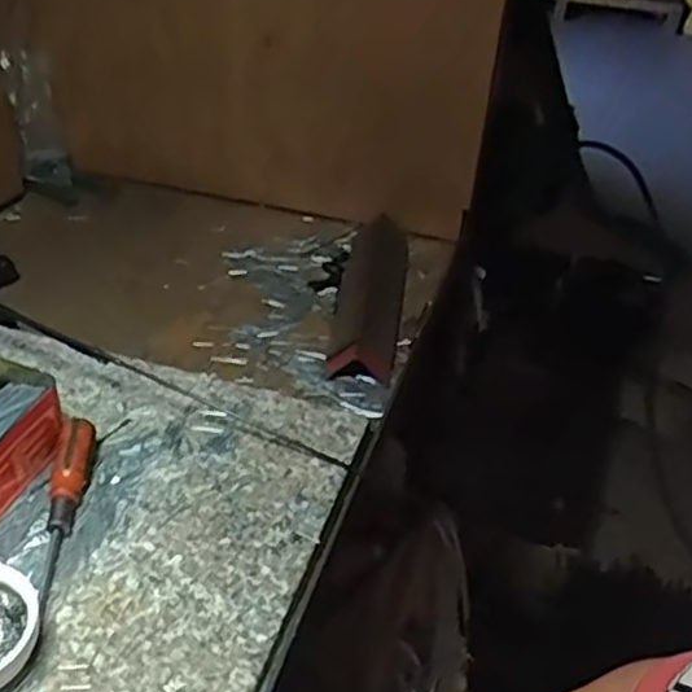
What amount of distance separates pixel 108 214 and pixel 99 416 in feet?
1.228

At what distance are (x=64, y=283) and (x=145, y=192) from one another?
19.3 centimetres

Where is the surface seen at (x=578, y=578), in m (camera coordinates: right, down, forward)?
(0.386, 0.387, 1.382)

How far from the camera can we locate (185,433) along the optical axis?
21.99 inches

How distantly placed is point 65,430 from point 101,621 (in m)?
0.135

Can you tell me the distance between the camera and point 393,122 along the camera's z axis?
0.820 metres

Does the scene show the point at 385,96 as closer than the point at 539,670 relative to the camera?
Yes

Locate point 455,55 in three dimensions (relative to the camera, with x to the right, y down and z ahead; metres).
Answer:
(0.097, -0.259, 0.764)

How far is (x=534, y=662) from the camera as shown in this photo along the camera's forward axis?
1.463 m

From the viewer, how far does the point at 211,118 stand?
0.864 metres

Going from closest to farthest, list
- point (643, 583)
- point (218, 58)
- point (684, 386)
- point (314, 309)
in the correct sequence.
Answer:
point (314, 309) → point (218, 58) → point (643, 583) → point (684, 386)

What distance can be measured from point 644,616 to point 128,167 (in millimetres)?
1084

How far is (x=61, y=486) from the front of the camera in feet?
1.610

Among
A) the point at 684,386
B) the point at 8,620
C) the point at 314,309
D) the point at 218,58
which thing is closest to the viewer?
the point at 8,620

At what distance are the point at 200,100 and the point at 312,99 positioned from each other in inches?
4.56

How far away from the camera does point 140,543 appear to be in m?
0.479

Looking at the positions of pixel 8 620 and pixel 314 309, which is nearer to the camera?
pixel 8 620

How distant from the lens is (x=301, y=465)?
540 mm

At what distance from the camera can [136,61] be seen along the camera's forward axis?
2.715ft

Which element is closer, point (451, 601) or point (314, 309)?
point (314, 309)

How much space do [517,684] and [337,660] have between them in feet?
2.253

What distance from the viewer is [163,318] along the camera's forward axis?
72.3 cm

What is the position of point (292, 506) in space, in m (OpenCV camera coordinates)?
(-0.033, 0.099, 0.510)
